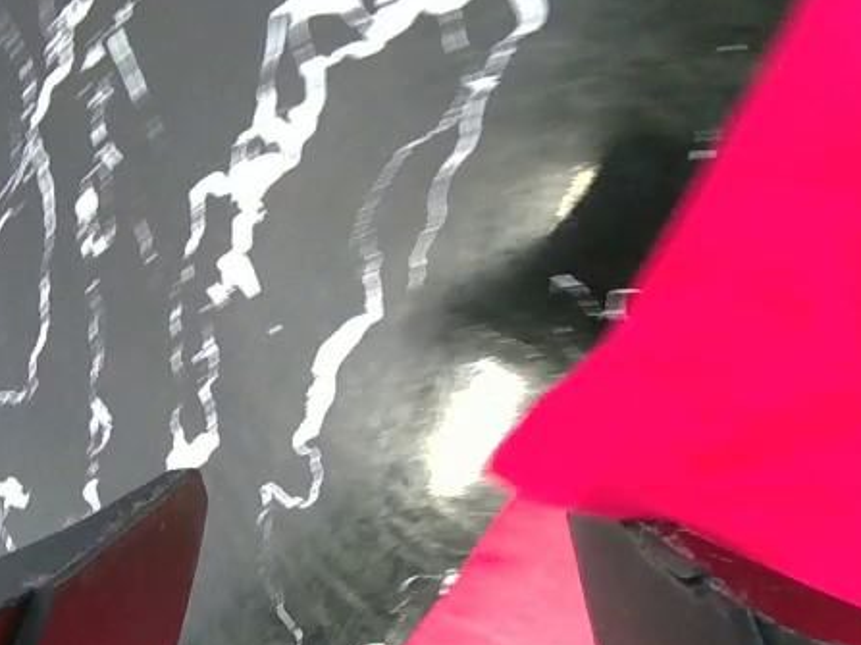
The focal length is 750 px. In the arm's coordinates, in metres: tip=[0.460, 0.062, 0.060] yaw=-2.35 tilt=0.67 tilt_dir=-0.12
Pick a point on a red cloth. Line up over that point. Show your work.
Red cloth: pixel (798, 401)
Going straight down, the gripper lands at: (470, 418)
Offset right in the picture ≈ 0.071 m
Offset up in the picture ≈ 0.019 m
Picture right, in the arm's axes = (cos(yaw), sin(yaw)) = (cos(-2.35), sin(-2.35)) = (-0.703, -0.711)
Picture up, in the arm's axes = (-sin(yaw), cos(yaw)) = (0.711, -0.703)
Move = offset right × picture right + offset up × picture up = 0.071 × (-0.703, -0.711) + 0.019 × (0.711, -0.703) = (-0.036, -0.064) m
Goal = tip + move = (0.460, 0.062) + (-0.036, -0.064) = (0.424, -0.002) m
Distance to move = √((-0.036)² + (-0.064)²) = 0.073 m
Lined up before moving (within 0.02 m)? 0.073 ≥ 0.02, so no
